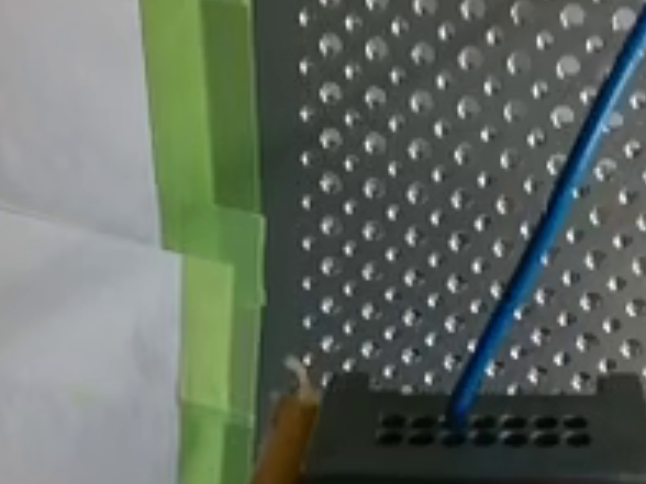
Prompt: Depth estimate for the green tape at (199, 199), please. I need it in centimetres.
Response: Looks like 47.0 cm.

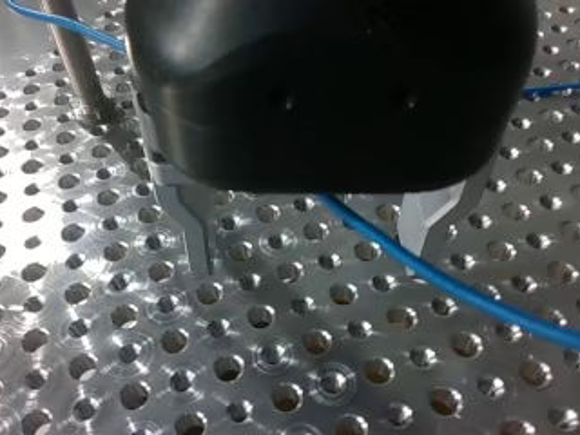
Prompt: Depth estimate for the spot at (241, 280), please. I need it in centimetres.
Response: Looks like 18.7 cm.

